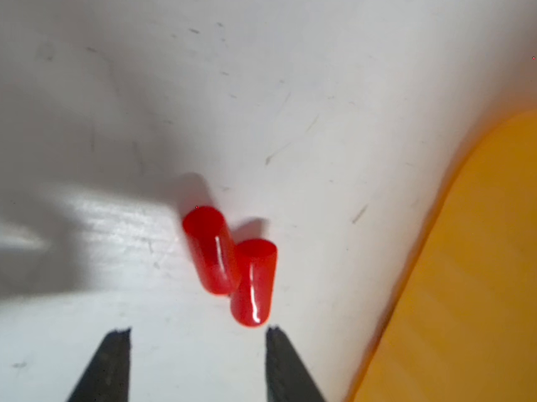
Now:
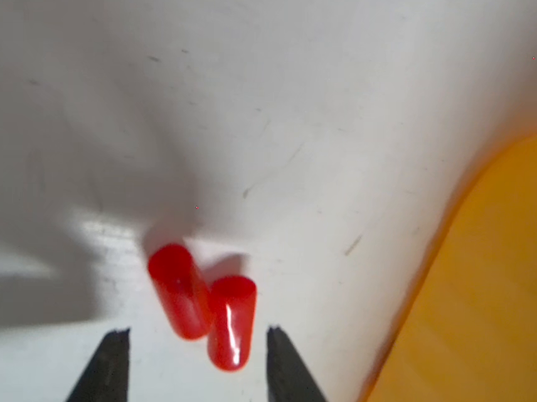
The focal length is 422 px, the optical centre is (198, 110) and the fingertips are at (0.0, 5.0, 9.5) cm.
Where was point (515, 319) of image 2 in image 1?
[507, 277]
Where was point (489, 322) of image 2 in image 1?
[483, 281]
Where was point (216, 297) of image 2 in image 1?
[241, 257]
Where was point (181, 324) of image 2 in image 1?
[211, 280]
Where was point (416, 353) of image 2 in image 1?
[417, 317]
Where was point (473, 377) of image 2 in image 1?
[470, 333]
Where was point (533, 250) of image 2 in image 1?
[523, 214]
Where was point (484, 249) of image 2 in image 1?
[477, 219]
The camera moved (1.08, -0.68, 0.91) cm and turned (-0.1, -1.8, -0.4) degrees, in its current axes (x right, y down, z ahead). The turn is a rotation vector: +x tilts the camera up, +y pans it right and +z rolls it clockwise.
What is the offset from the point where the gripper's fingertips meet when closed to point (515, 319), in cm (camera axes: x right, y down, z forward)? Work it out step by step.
Match in image 1: (507, 277)
Lens distortion: small
Without the rotation = (507, 277) rotated by (0.1, 1.8, 0.4) degrees = (526, 282)
Parallax in y = 282 - 319 = -37 px
Pixels from centre = 282 - 110 = 172 px
Depth = (focal length · move down - pixels from centre · move ahead) / parallax = (422 · (-0.68) - 172 · 0.91) / (-37) = (-286.96 - 156.52) / (-37) = -443.48 / (-37) = 12.0 cm
Right of the camera ≈ 9.0 cm
Down from the camera ≈ 5.6 cm
From the fingertips = (right, down, depth) - fingertips = (9.0, 5.6, 12.0) - (0.0, 5.0, 9.5) = (9.0, 0.6, 2.5) cm
Is that point where the fingertips would close? no
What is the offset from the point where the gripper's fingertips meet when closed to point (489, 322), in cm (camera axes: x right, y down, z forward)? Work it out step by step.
Match in image 1: (483, 281)
Lens distortion: small
Without the rotation = (483, 281) rotated by (0.1, 1.8, 0.4) degrees = (501, 286)
Parallax in y = 286 - 322 = -36 px
Pixels from centre = 286 - 110 = 176 px
Depth = (focal length · move down - pixels from centre · move ahead) / parallax = (422 · (-0.68) - 176 · 0.91) / (-36) = (-286.96 - 160.16) / (-36) = -447.12 / (-36) = 12.4 cm
Right of the camera ≈ 8.6 cm
Down from the camera ≈ 5.9 cm
From the fingertips = (right, down, depth) - fingertips = (8.6, 5.9, 12.4) - (0.0, 5.0, 9.5) = (8.6, 0.9, 2.9) cm
Is that point where the fingertips would close? no
